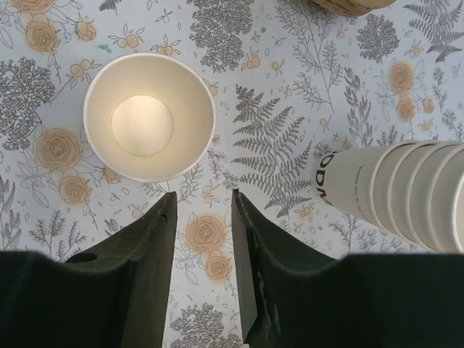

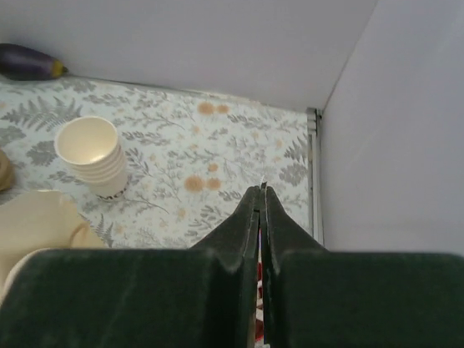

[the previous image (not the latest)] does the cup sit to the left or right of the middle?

Left.

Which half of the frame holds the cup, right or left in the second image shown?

Left.

